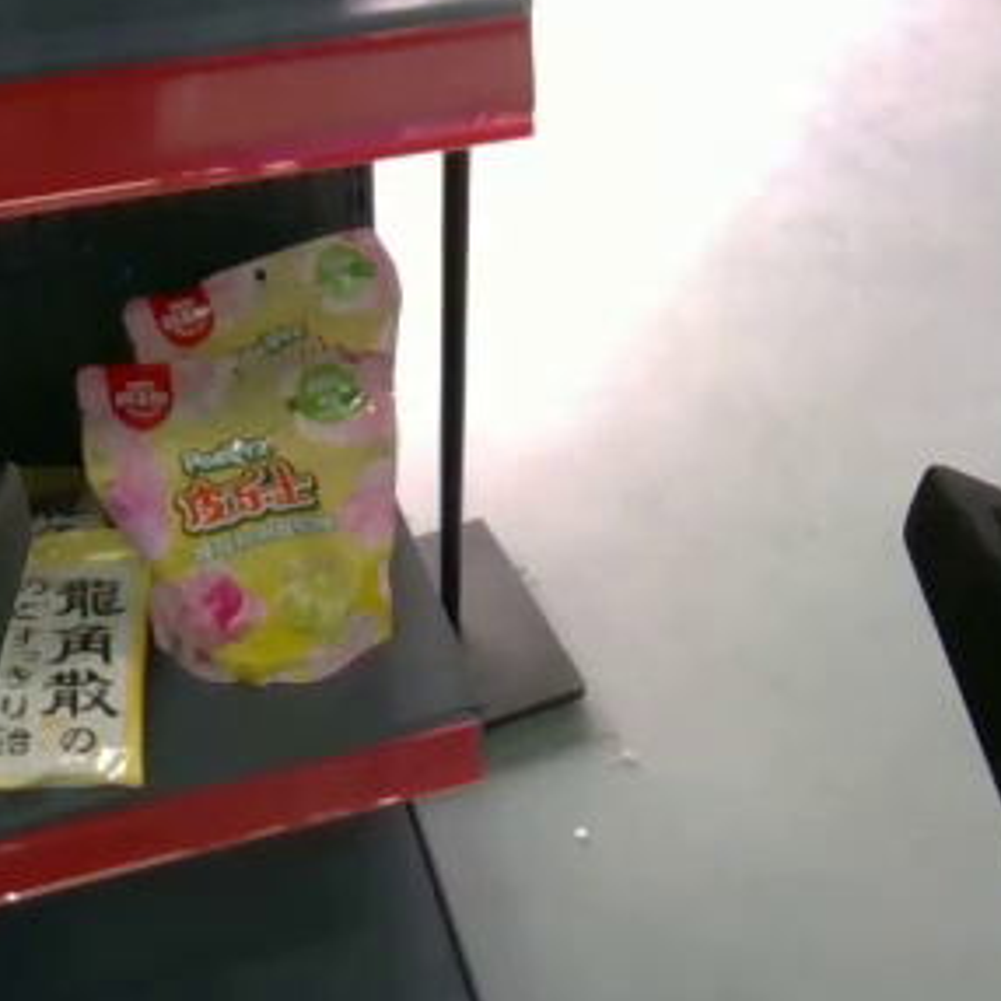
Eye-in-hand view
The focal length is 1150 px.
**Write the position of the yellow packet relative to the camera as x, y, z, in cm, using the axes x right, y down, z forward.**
[-7.3, -5.6, 62.5]

